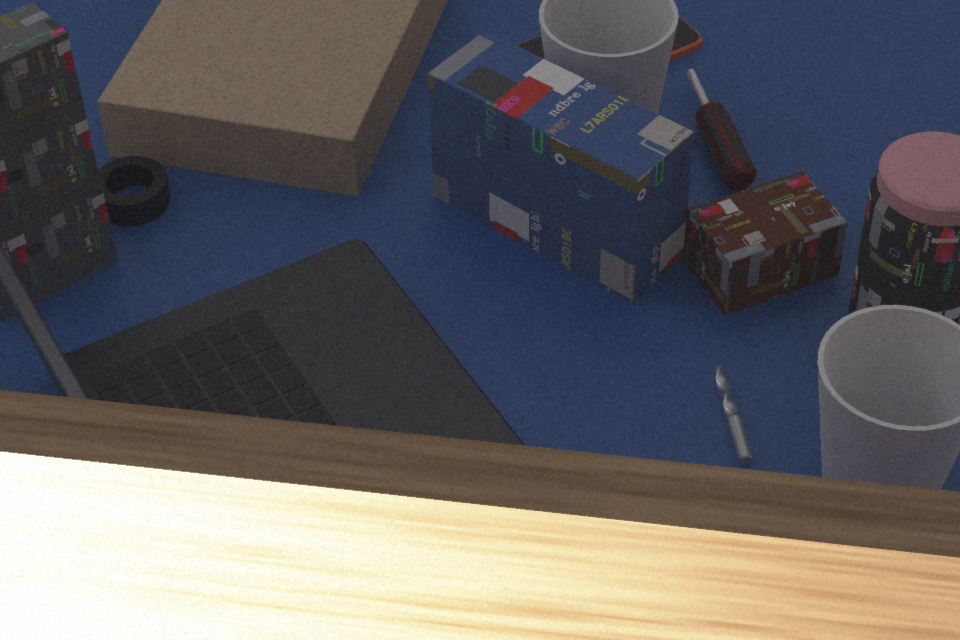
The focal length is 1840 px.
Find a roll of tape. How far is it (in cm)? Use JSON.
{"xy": [138, 203], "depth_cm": 120.9}
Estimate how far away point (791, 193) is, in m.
1.161
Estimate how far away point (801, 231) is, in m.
1.136
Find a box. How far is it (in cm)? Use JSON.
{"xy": [560, 164], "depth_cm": 112.6}
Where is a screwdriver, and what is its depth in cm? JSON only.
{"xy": [722, 140], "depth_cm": 123.7}
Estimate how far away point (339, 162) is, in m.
1.218
